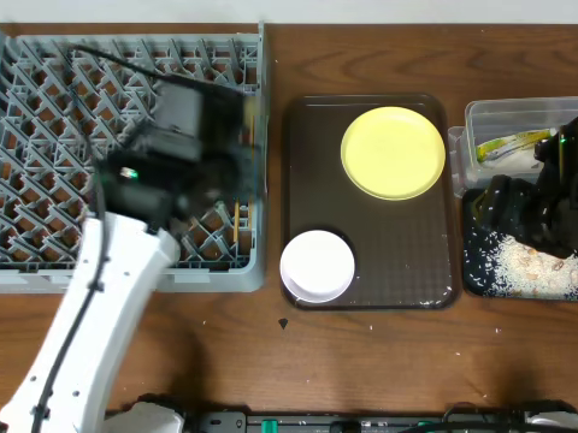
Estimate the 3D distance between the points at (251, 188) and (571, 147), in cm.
33.6
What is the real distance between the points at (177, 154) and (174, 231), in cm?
8.0
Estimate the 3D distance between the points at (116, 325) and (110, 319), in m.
0.007
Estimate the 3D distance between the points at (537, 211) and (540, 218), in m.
0.011
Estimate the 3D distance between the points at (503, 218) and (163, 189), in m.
0.391
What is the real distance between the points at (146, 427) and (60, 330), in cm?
22.8
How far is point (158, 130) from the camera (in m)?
0.500
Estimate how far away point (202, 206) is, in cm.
50.3
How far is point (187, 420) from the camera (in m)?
0.697
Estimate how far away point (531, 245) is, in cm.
64.7
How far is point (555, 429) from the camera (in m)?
0.625
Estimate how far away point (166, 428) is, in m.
0.646
